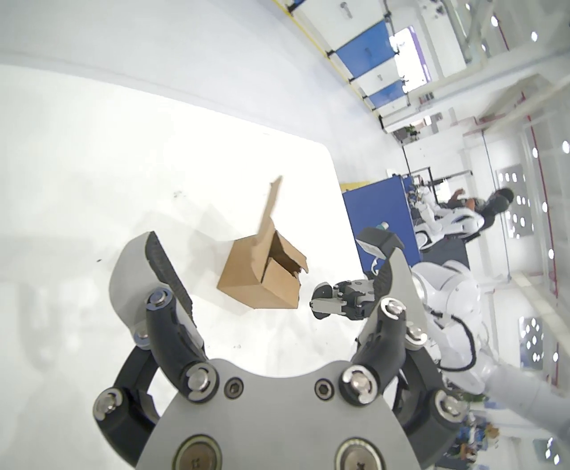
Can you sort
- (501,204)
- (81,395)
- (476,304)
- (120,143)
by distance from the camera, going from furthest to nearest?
(501,204) → (476,304) → (120,143) → (81,395)

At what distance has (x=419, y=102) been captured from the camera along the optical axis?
4957 mm

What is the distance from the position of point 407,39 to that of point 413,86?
3.434 feet

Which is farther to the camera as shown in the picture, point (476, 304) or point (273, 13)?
point (273, 13)

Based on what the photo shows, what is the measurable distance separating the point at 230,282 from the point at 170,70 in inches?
55.25

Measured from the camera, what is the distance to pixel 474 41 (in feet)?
12.516

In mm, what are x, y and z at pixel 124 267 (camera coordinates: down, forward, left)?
(11, 82, 60)

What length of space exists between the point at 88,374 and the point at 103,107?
26.1cm

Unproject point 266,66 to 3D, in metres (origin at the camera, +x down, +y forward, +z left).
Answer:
(-1.618, 1.911, 0.105)

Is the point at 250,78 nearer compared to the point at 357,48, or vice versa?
the point at 250,78

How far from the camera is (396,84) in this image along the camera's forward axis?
4576 millimetres

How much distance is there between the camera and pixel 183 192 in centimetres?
27.3

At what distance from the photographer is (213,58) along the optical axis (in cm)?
139.3

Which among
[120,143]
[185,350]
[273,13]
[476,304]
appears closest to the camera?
[185,350]

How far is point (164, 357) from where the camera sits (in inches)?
2.49

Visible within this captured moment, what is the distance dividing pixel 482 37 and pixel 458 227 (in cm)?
501.5

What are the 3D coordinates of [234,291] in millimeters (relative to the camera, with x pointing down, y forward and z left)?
(68, 282, 56)

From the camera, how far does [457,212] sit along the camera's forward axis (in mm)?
2082

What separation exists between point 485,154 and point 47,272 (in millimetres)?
7563

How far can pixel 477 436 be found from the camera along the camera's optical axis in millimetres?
5084

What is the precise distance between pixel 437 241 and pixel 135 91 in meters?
2.789

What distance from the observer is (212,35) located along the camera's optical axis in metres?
1.416

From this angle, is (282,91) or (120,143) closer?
(120,143)
